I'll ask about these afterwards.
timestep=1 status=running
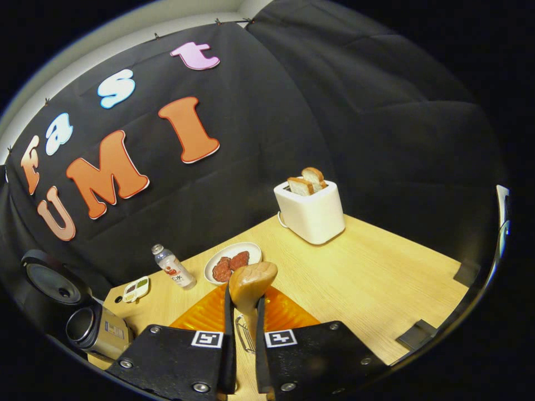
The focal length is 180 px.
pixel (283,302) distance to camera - 10.4 centimeters
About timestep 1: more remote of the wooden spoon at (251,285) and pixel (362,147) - pixel (362,147)
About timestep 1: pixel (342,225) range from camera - 46.4 centimeters
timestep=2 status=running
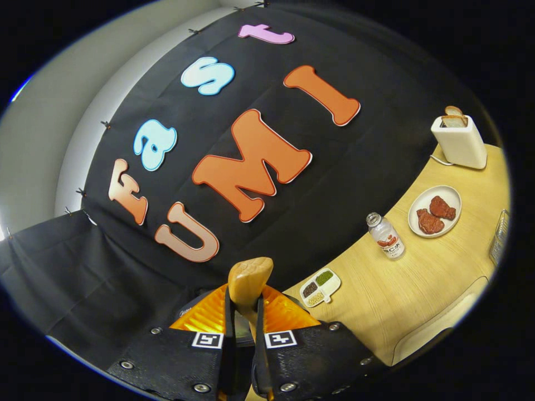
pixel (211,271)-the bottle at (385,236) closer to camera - the bottle at (385,236)
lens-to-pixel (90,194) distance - 72.0 centimeters
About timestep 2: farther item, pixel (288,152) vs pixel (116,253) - pixel (116,253)
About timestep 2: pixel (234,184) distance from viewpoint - 64.9 centimeters
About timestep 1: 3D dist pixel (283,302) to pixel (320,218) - 35.1 centimeters
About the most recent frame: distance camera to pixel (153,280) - 75.6 centimeters
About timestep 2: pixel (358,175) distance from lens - 61.9 centimeters
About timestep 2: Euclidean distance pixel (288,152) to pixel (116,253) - 110.0 centimeters
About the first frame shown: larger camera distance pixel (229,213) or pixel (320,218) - pixel (229,213)
